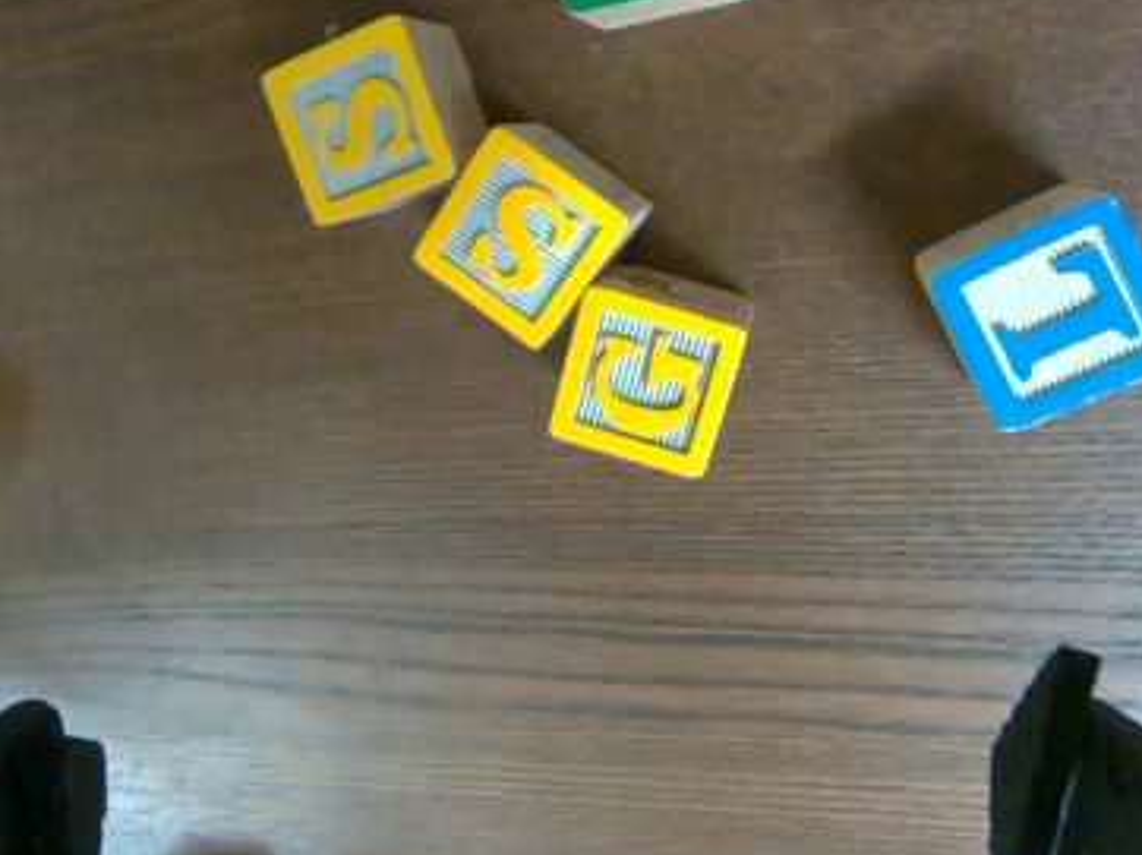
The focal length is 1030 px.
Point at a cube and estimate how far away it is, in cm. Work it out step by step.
Location: (370, 96)
Endpoints: (350, 36), (409, 200)
Apparent size = √((409 - 350)² + (200 - 36)²) = 174 px
Real size ≈ 3.1 cm
Depth = focal length × real size / apparent size = 1030 × 3.1 / 174 = 18.4 cm
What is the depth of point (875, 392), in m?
0.21
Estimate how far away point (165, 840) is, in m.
0.29
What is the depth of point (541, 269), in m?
0.19
